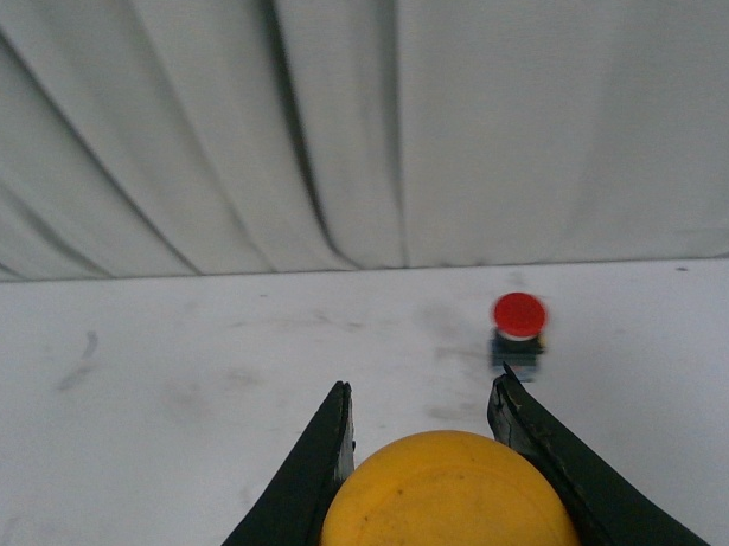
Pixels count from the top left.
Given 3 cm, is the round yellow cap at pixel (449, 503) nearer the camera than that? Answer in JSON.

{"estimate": false}

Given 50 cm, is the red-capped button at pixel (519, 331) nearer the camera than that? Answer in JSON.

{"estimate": true}

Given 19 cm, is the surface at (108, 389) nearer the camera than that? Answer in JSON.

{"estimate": false}

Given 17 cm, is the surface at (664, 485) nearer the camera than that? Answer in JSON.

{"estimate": false}

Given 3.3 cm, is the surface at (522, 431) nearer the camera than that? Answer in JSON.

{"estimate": false}

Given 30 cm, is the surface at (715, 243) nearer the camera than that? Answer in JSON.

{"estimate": false}

